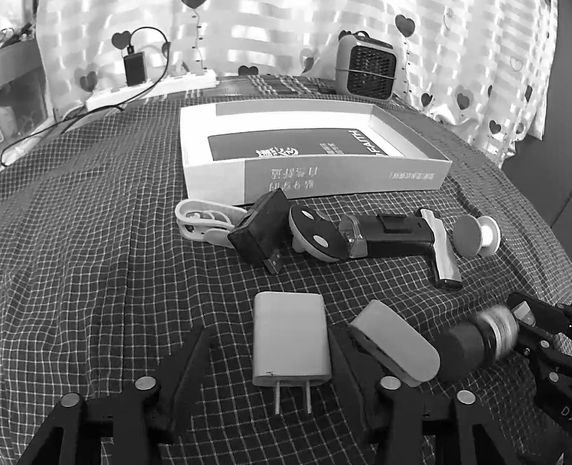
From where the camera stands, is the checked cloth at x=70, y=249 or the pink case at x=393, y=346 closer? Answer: pink case
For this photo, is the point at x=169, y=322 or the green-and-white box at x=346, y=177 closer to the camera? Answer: point at x=169, y=322
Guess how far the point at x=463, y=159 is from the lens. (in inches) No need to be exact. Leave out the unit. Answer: 13
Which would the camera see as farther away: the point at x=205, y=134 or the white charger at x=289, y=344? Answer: point at x=205, y=134
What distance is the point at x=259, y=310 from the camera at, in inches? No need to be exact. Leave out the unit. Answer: 4
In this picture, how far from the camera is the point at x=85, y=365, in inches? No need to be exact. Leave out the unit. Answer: 4
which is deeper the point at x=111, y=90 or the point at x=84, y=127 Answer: point at x=111, y=90
